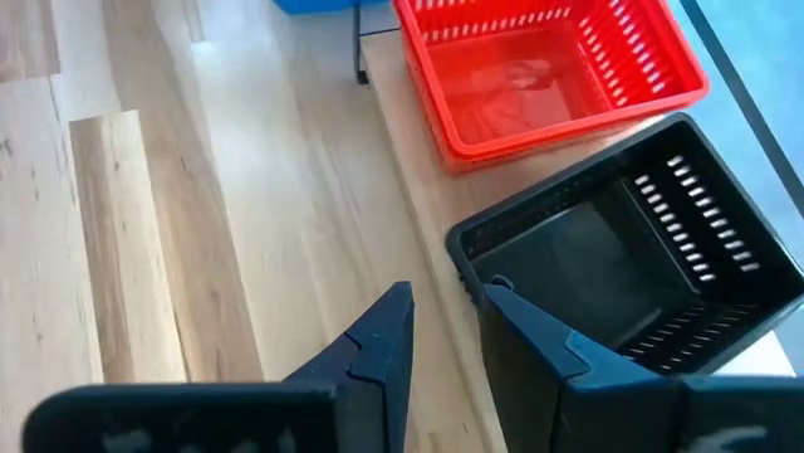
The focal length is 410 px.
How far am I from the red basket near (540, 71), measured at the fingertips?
Around 26.0 centimetres to the red basket near (540, 71).
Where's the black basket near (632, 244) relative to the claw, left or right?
Right!
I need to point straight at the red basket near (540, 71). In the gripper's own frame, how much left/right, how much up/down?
To center the red basket near (540, 71) on the tool axis, the gripper moves 8.9 centimetres to the right and 5.9 centimetres up.
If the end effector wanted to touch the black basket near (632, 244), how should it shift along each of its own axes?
The gripper should go 13.6 centimetres to the right, 4.8 centimetres down and 15.2 centimetres forward.
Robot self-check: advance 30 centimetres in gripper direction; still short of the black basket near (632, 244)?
no
